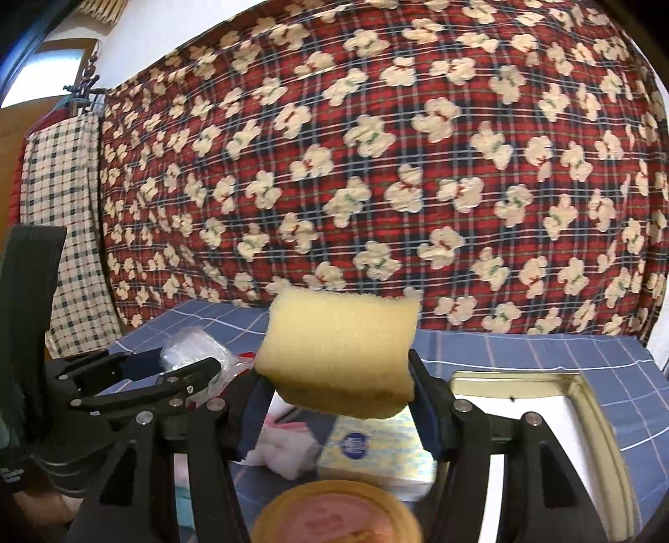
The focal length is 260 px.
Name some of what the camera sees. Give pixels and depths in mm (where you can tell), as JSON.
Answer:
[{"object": "open gold tin", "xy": [568, 425]}, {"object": "yellow sponge", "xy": [339, 351], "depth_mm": 91}, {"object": "round pink-topped lid", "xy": [335, 518]}, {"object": "bag", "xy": [192, 351], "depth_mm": 160}]

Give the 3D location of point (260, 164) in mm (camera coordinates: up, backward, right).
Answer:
(224, -413, -141)

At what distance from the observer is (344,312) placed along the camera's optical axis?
0.100m

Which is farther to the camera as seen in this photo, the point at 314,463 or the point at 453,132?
the point at 453,132

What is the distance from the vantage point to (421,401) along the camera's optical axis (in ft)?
0.257

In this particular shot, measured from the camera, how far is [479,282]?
39.8 centimetres

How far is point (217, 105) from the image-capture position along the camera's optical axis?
0.408 m

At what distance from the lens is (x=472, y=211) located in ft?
1.154

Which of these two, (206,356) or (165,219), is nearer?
(206,356)

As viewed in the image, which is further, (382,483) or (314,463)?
(314,463)

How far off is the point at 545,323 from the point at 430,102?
1.471 ft

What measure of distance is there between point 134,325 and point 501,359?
1.109 meters

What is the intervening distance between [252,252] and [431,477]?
47.1 cm

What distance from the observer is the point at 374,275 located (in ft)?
1.451

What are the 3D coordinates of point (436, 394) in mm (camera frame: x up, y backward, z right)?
(-36, -76, 33)

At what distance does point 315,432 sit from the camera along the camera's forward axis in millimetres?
254

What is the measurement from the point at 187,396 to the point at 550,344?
532 mm

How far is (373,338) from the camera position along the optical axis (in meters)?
0.093
